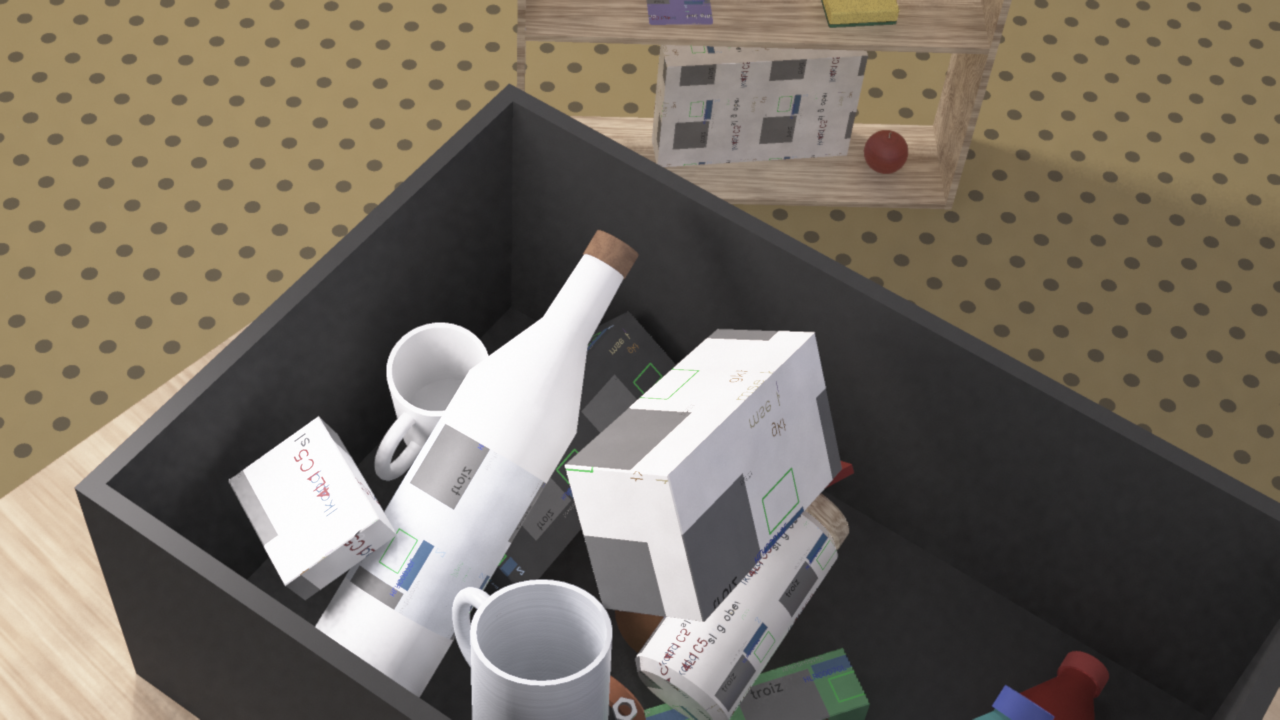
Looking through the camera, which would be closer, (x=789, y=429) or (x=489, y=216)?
(x=789, y=429)

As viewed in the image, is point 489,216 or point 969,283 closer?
point 489,216

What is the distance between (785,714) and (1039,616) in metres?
0.210

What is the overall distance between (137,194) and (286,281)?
274 millimetres

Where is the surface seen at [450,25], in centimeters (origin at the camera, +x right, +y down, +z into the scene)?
(-29.7, -52.5, 292.7)

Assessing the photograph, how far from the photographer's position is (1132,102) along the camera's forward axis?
2914 millimetres

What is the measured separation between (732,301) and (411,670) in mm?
325

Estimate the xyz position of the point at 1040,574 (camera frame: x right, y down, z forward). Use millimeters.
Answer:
(265, 142, 1236)

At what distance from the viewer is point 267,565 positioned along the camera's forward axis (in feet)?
4.128

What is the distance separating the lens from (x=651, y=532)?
989mm

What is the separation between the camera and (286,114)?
279.0cm

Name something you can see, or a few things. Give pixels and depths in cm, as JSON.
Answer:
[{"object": "jar", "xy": [743, 623], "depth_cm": 110.4}, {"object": "box", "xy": [311, 508], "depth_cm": 109.9}]

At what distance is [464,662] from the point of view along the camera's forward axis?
48.15 inches

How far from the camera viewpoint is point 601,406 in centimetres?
125.6

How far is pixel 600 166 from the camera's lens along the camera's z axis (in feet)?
4.012

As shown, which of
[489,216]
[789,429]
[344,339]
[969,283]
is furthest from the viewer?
[969,283]

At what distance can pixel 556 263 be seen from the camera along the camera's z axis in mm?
1330

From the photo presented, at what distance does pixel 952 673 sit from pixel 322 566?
43.0cm
